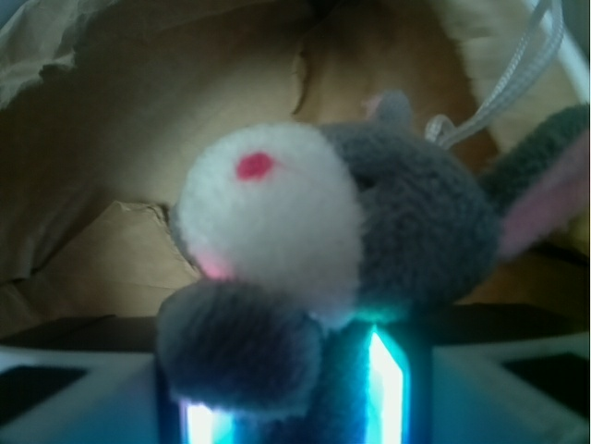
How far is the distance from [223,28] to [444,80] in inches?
4.74

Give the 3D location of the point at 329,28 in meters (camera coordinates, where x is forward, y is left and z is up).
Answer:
(0.158, -0.026, 0.106)

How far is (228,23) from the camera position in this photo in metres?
0.160

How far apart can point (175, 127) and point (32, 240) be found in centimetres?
12.0

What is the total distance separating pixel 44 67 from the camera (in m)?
0.169

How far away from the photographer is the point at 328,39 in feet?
0.523

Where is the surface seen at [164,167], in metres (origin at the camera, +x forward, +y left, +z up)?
(0.174, 0.067, 0.034)

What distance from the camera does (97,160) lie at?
176 mm

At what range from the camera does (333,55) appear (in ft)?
0.527

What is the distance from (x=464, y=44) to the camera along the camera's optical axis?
0.142m

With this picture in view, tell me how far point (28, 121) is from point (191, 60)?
111 millimetres

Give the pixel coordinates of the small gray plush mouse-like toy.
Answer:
(406,222)

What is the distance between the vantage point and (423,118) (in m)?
0.159

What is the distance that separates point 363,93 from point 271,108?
50 mm

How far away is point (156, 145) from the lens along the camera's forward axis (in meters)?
0.172
